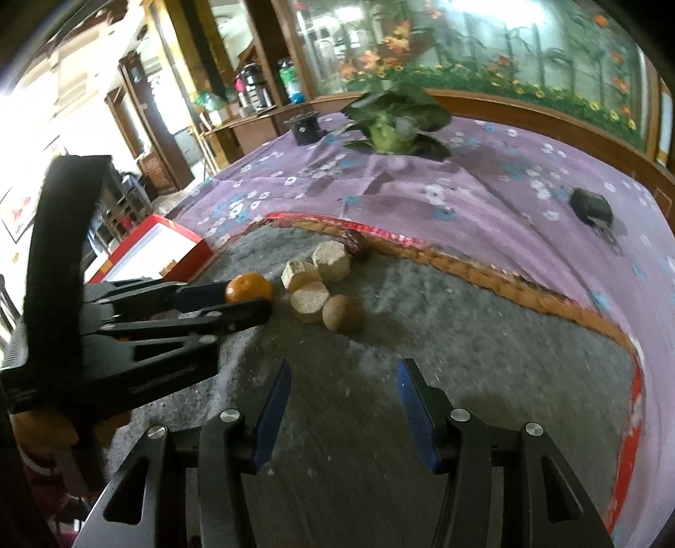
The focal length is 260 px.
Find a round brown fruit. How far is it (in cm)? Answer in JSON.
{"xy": [341, 313], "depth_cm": 15.3}
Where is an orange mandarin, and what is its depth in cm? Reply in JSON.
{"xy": [249, 286], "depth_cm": 17.1}
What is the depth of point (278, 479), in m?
0.12
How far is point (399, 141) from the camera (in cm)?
29.1
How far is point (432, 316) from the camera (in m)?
0.16
